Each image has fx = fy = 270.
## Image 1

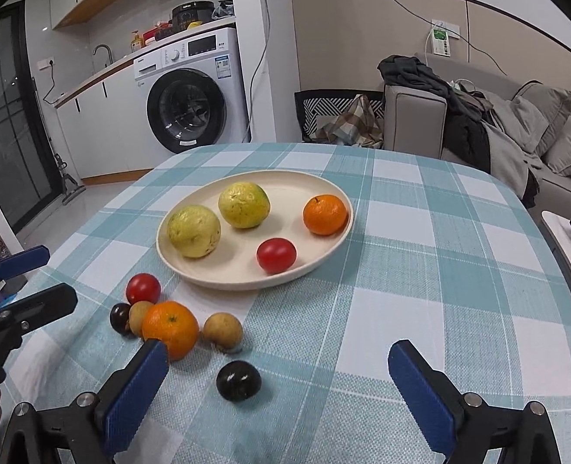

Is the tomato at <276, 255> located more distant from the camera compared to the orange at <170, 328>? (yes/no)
Yes
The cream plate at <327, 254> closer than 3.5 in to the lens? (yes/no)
No
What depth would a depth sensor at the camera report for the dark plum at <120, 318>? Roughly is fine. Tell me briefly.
About 7 in from the camera.
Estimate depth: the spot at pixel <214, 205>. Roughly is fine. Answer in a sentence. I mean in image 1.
It's roughly 12 in from the lens.
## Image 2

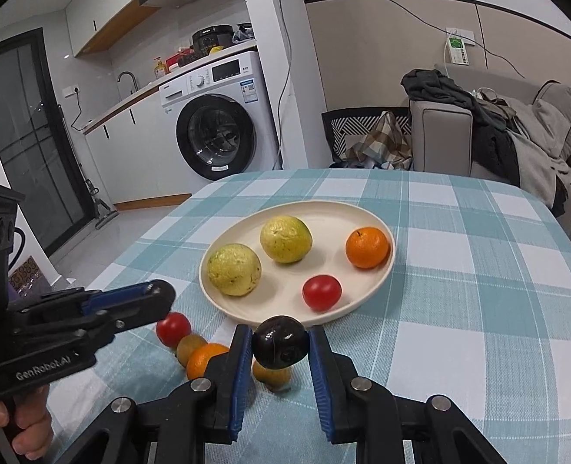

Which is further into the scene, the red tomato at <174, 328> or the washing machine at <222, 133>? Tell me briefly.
The washing machine, by depth.
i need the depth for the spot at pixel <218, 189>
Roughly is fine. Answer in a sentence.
It's roughly 21 in from the lens.
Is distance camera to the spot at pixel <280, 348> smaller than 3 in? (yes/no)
No
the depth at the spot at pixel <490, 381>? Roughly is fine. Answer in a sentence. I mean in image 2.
The depth is 5 in.
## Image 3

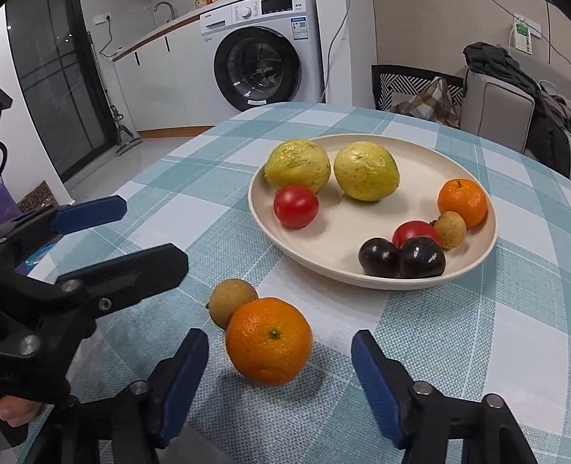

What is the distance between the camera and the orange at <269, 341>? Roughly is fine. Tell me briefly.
4 in or so.
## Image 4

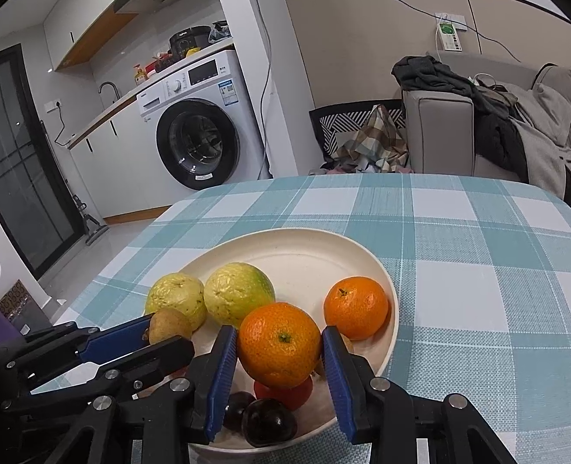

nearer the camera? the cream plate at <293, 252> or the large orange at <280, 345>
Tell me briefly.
Closer: the large orange
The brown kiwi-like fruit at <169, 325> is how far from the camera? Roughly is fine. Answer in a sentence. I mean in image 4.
The brown kiwi-like fruit at <169, 325> sits about 5 in away.
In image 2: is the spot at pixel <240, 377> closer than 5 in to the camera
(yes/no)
Yes
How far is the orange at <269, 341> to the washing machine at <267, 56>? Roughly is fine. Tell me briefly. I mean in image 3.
approx 56 in
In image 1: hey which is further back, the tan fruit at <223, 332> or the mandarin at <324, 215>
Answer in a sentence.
The mandarin sits farther back.
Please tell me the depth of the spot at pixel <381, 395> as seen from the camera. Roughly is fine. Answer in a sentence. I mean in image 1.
I'd say 5 in.
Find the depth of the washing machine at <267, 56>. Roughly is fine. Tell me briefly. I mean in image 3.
Maybe 46 in.
